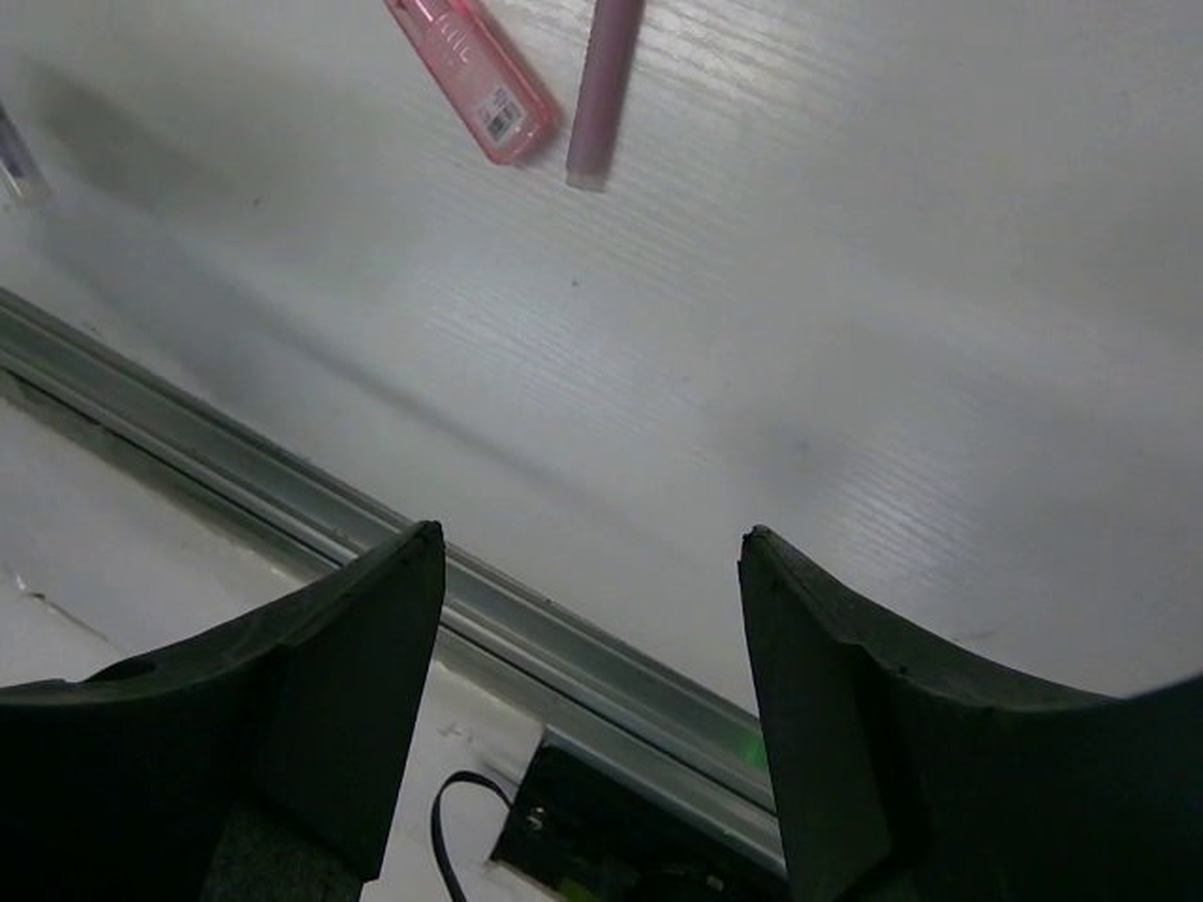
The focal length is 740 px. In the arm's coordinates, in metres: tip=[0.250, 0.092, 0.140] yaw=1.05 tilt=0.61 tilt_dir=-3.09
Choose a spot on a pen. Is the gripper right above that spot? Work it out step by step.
Pen: pixel (608, 85)
Where the gripper would land: (731, 380)
Offset right in the image ≈ -0.044 m
Offset up in the image ≈ 0.095 m
Image right, in the arm's axes = (cos(yaw), sin(yaw)) = (cos(1.05), sin(1.05)) = (0.498, 0.867)
Image up, in the arm's axes = (-sin(yaw), cos(yaw)) = (-0.867, 0.498)
Move = offset right · image right + offset up · image up = -0.044 · (0.498, 0.867) + 0.095 · (-0.867, 0.498) = (-0.104, 0.009) m
Goal = tip + move = (0.250, 0.092) + (-0.104, 0.009) = (0.146, 0.101) m
Length of the move = √((-0.104)² + 0.009²) = 0.104 m
Lined up (within 0.02 m)? 0.104 ≥ 0.02, so no
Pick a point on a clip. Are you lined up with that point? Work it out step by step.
Clip: pixel (470, 76)
Where the gripper would land: (731, 380)
Offset right in the image ≈ -0.089 m
Offset up in the image ≈ 0.099 m
Image right, in the arm's axes = (cos(yaw), sin(yaw)) = (cos(1.05), sin(1.05)) = (0.498, 0.867)
Image up, in the arm's axes = (-sin(yaw), cos(yaw)) = (-0.867, 0.498)
Move = offset right · image right + offset up · image up = -0.089 · (0.498, 0.867) + 0.099 · (-0.867, 0.498) = (-0.130, -0.028) m
Goal = tip + move = (0.250, 0.092) + (-0.130, -0.028) = (0.120, 0.064) m
Length of the move = √((-0.130)² + (-0.028)²) = 0.133 m
Lined up (within 0.02 m)? 0.133 ≥ 0.02, so no
